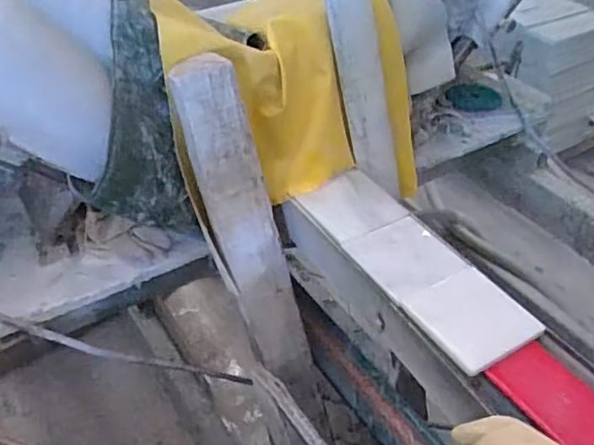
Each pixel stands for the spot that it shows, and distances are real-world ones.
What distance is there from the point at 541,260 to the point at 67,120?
5.004 feet

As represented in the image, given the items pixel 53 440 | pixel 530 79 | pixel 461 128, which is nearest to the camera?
pixel 461 128

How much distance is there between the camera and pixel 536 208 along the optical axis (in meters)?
1.269

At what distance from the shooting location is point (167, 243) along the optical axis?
2.410 ft

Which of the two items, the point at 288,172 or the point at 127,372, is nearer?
the point at 288,172

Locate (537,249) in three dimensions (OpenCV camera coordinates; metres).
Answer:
(0.707, 0.081, 1.765)

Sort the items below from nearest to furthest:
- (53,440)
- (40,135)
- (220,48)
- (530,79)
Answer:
(40,135) < (220,48) < (53,440) < (530,79)

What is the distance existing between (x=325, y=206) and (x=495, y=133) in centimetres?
40.5

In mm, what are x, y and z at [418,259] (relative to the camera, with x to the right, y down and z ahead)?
(132, 40, 648)

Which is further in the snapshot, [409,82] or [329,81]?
[409,82]

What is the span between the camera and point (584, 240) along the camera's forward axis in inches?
46.27

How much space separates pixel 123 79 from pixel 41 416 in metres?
1.021

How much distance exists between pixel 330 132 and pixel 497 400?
1.171 ft

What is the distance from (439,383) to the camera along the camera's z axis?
23.42 inches

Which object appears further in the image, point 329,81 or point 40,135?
point 329,81

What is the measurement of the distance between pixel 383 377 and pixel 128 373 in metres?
0.716

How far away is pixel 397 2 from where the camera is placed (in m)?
0.749

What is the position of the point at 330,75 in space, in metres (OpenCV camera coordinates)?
(0.040, -0.177, 0.722)

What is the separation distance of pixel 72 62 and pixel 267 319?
37.2 centimetres

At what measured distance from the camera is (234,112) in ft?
2.051

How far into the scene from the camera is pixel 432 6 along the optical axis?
736 mm

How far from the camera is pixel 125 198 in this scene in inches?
24.18

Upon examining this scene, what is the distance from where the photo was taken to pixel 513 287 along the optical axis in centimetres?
143.9
